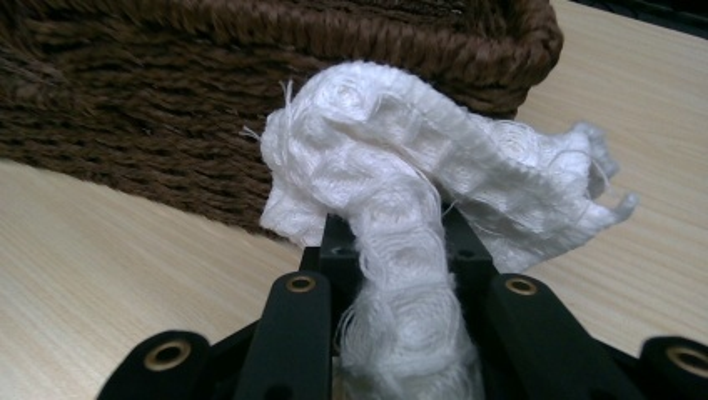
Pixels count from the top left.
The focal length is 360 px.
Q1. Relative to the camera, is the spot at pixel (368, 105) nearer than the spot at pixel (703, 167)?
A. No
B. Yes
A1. B. Yes

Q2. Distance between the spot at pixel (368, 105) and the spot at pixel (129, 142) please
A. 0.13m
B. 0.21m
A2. A. 0.13m

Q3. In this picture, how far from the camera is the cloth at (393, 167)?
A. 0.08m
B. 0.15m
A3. A. 0.08m

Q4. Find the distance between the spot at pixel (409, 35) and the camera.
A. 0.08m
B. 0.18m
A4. A. 0.08m

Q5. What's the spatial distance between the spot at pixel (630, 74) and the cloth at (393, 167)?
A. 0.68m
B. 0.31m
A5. B. 0.31m

